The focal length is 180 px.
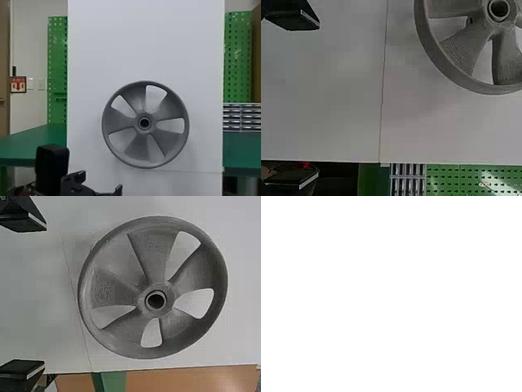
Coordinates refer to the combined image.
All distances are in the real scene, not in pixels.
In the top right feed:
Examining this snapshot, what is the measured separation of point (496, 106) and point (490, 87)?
13.8 cm

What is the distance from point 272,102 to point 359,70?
19.3cm

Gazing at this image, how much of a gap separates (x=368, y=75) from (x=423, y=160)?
0.219m

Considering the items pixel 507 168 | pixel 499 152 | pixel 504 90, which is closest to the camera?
pixel 504 90

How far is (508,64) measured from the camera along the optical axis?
0.307 m

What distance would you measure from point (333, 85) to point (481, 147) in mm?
353

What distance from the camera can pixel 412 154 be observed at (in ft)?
1.228

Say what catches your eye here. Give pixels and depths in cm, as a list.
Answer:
- wheel (466, 49): 29.3 cm

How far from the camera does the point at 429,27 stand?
26.1 cm

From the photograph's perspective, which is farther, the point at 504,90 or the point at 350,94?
the point at 350,94

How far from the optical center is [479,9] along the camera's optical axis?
0.283 meters

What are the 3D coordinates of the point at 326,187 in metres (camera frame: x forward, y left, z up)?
(1.263, 0.451, -0.627)

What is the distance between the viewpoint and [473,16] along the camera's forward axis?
297 mm

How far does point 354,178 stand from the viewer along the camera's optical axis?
1267mm

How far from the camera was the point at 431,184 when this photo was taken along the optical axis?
47.17 inches

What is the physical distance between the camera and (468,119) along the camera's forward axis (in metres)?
0.380

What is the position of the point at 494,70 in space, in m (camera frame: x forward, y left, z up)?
(0.316, -0.195, 0.053)
